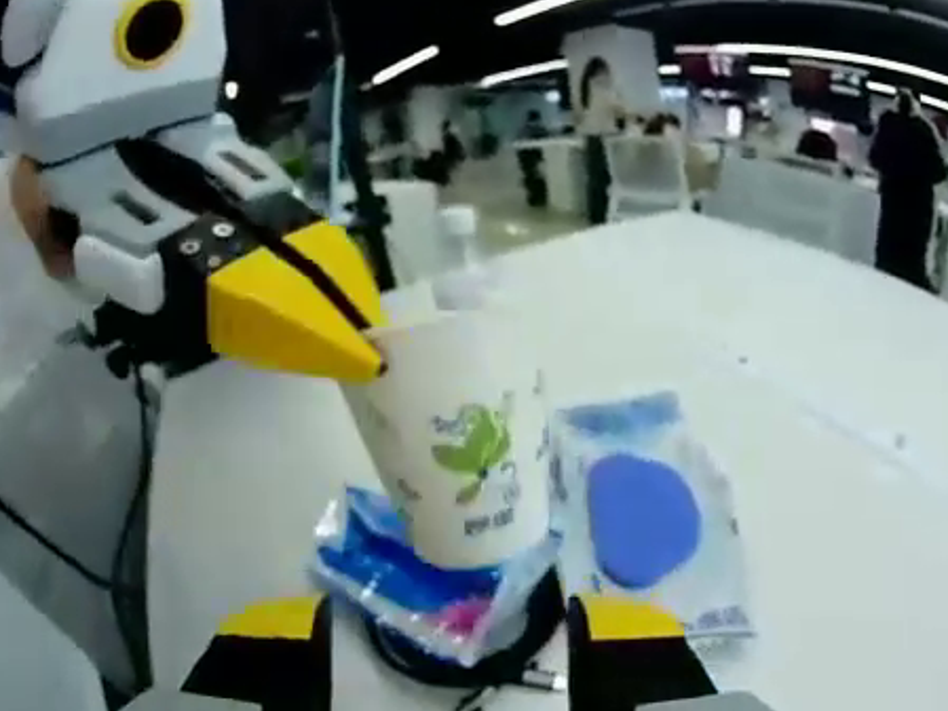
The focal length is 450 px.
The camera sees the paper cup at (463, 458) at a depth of 5.1 inches.
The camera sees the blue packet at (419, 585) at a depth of 9.3 inches.
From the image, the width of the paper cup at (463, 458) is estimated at 2.2 inches.
